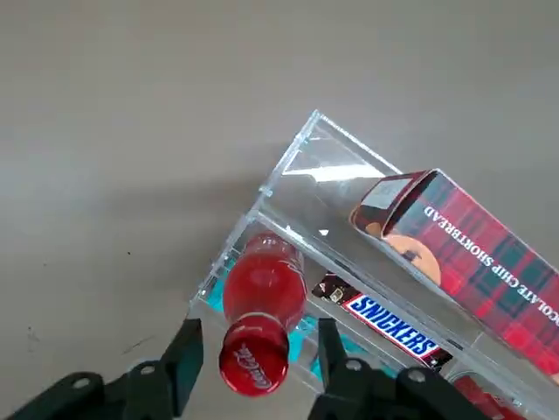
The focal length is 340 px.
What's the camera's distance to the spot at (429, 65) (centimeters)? About 36.8 cm.
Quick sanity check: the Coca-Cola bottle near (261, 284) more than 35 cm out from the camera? no
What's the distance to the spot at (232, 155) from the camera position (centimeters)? It's 38.1 cm away.
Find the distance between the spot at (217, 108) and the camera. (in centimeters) Approximately 37.6 cm.
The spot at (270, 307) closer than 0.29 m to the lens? yes
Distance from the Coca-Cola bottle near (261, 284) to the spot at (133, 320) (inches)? ~11.6 in
